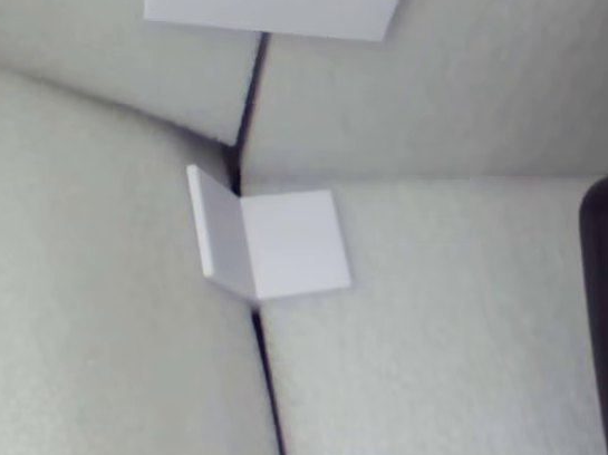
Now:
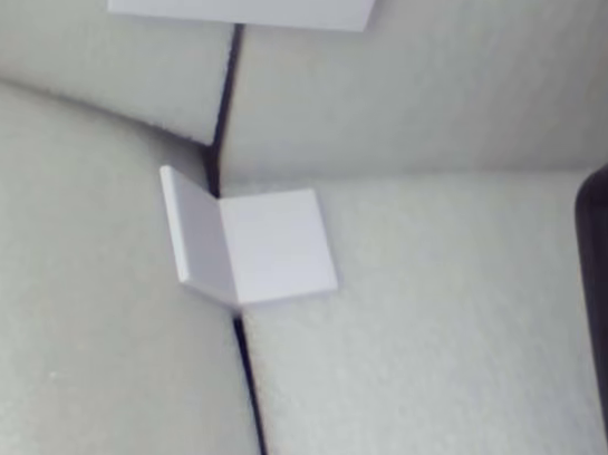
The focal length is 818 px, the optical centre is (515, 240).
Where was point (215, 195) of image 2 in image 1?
[237, 194]
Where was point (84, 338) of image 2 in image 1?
[118, 328]
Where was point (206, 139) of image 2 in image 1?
[230, 140]
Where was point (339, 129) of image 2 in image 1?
[355, 134]
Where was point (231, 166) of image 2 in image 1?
[252, 166]
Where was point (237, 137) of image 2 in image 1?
[259, 139]
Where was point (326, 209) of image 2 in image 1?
[342, 209]
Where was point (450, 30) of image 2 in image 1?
[464, 43]
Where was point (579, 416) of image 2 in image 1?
[578, 413]
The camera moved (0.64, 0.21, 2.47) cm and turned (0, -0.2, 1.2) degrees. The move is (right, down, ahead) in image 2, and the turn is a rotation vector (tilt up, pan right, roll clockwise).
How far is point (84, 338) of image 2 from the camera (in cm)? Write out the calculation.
Match in image 1: (118, 328)
Lens distortion: too large to triangulate
Depth by eye ≈ 38.1 cm
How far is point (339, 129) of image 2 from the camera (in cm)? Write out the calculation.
Match in image 1: (355, 134)
Lens distortion: small
Corrected for the turn = (355, 134) rotated by (0, 0.2, -1.2) degrees = (356, 137)
Disparity in x = 356 − 339 = 17 px
Pixels from centre = 356 − 515 = -159 px
Depth = (focal length × move right − pixels from centre × move ahead) ÷ disparity = (818 × 0.64 − (-159) × 2.47) ÷ 17 = (523.52 − (-392.73)) ÷ 17 = 916.25 ÷ 17 = 53.9 cm
